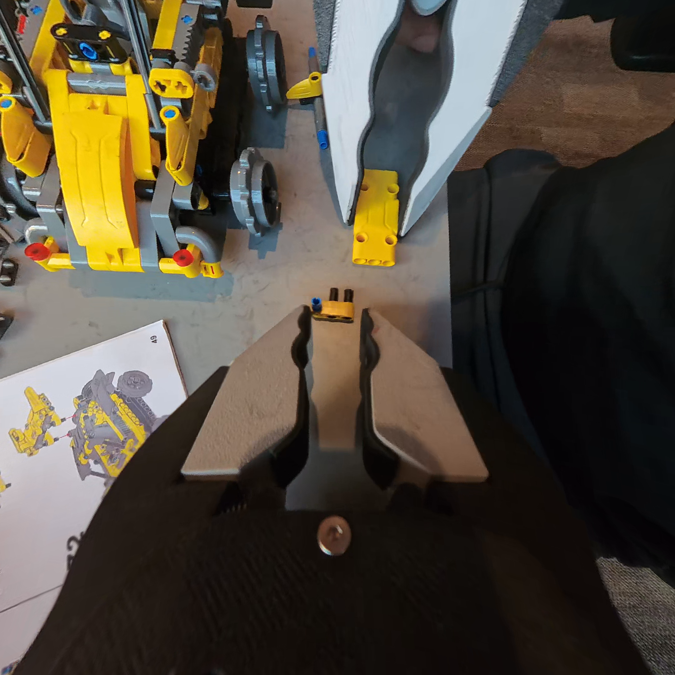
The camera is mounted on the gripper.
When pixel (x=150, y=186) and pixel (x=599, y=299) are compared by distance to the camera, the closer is pixel (x=150, y=186).
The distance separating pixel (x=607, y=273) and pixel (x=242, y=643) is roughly 257 millimetres.
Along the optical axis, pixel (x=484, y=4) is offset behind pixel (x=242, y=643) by 66 millimetres.
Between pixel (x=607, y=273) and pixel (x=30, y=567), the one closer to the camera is pixel (x=30, y=567).
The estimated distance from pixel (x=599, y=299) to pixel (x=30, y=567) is 341 millimetres.
